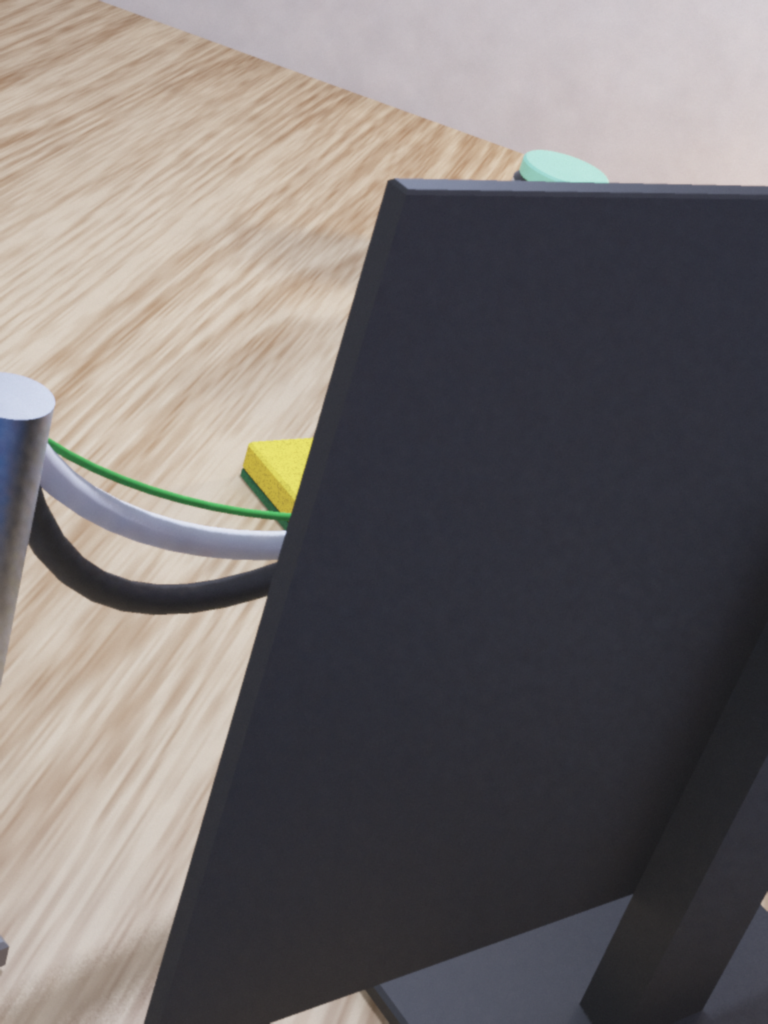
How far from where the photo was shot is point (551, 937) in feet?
2.406

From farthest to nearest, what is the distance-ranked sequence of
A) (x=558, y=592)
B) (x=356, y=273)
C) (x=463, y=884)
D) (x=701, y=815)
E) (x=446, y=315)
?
(x=356, y=273) > (x=701, y=815) > (x=463, y=884) > (x=558, y=592) > (x=446, y=315)

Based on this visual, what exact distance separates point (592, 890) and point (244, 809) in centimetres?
21.9

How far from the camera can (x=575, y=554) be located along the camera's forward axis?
1.647ft

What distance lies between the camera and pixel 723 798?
0.623m

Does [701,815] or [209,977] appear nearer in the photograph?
[209,977]

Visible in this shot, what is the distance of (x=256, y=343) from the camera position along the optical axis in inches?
46.57

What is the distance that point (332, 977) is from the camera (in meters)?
0.570

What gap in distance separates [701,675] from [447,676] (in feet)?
0.446

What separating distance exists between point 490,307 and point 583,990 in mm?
402

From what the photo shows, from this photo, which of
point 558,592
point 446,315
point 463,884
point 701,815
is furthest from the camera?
point 701,815

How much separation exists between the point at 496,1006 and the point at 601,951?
0.227 ft

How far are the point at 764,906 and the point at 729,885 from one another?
0.548 ft

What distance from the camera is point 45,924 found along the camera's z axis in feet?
2.207

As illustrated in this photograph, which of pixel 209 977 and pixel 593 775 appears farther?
pixel 593 775

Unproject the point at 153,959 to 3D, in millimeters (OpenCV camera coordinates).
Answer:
(-96, 187, 673)

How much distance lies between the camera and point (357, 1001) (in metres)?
0.684

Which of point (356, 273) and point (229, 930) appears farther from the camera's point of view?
point (356, 273)

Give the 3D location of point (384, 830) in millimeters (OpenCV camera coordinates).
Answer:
(0, 106, 533)

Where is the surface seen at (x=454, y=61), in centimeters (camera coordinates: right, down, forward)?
(7.6, -48.3, 172.2)

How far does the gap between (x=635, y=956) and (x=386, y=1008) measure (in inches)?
4.20

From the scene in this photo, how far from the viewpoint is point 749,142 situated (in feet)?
5.507

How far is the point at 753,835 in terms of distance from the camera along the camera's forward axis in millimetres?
639
